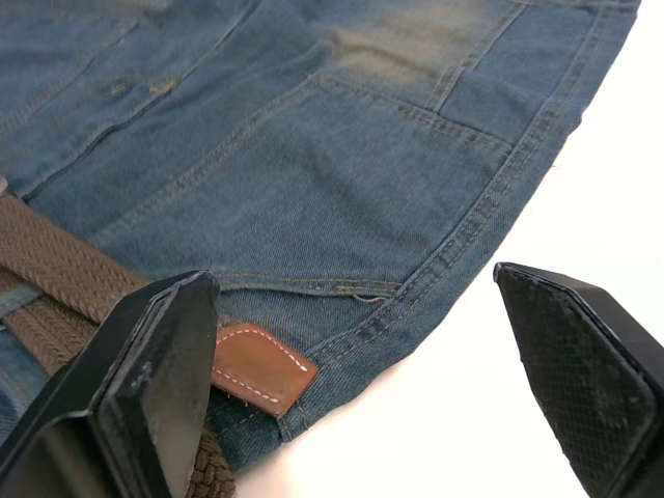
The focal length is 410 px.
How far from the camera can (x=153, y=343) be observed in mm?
64

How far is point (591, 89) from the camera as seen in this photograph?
269 millimetres

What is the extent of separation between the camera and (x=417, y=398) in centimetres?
17.0

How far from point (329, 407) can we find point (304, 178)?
133mm

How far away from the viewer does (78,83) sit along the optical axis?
1.029ft

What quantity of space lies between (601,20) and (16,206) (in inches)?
16.95

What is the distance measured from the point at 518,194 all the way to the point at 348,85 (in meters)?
0.143

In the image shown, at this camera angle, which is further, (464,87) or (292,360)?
(464,87)

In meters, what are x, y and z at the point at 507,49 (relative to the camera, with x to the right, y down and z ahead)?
(0.135, -0.150, 0.310)

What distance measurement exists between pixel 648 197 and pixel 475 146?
9.9 cm

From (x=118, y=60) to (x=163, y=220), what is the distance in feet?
0.607

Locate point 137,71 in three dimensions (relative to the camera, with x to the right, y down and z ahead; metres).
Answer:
(-0.151, -0.136, 0.315)

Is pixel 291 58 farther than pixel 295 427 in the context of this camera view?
Yes

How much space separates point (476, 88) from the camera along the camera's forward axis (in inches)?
10.94

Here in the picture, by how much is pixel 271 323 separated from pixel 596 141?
0.231 meters

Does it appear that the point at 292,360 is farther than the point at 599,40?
No

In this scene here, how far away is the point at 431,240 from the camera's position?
21.0 centimetres

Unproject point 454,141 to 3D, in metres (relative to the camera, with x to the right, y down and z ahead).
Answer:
(0.076, -0.064, 0.250)

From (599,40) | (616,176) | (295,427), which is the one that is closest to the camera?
(295,427)

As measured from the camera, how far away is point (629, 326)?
0.066 meters

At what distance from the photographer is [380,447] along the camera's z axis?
0.528ft

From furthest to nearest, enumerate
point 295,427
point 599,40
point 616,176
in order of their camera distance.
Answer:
point 599,40 > point 616,176 > point 295,427

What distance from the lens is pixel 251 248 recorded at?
21.2 centimetres
